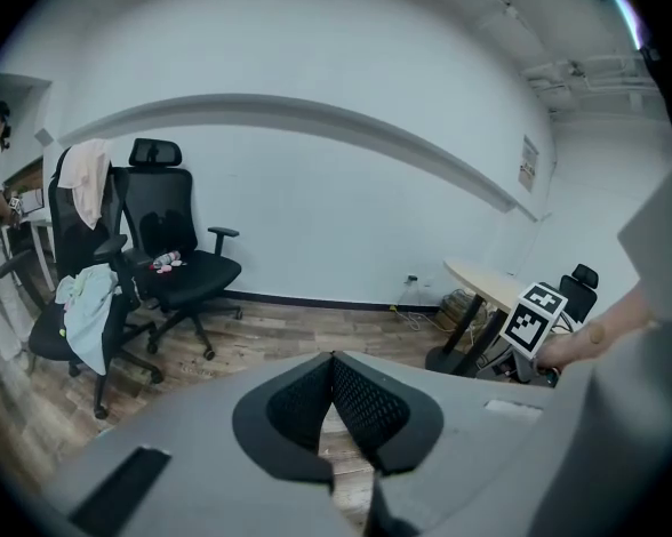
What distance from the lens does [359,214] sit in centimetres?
122.5

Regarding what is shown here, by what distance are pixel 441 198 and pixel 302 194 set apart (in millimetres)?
1138

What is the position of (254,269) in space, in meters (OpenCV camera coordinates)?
(-0.639, 0.006, 1.277)

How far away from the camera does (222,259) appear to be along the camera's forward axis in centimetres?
100.1

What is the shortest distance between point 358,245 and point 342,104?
0.962 metres

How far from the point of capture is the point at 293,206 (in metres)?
1.125

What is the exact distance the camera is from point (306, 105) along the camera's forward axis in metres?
0.798

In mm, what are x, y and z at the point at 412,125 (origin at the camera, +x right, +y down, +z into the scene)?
(498, -930, 874)

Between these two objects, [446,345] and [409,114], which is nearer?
[409,114]

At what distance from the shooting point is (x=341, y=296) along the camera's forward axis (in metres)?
1.527

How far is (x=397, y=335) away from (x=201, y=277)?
1481 mm

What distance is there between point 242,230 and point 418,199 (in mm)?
1361

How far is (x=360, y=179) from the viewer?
1.119 m

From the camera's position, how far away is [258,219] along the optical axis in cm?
112.5

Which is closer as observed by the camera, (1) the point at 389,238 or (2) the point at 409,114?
(2) the point at 409,114

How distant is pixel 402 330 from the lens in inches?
57.52

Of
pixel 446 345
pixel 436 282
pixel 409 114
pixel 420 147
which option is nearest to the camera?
pixel 409 114

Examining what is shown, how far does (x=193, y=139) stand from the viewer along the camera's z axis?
0.794 meters

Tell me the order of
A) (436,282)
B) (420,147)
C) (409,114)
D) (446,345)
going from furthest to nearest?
(436,282), (446,345), (420,147), (409,114)

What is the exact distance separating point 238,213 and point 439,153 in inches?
61.22

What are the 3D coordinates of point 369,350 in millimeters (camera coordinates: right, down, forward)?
(247, 599, 1190)

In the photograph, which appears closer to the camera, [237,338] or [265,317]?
[237,338]

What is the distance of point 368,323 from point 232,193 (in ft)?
4.826
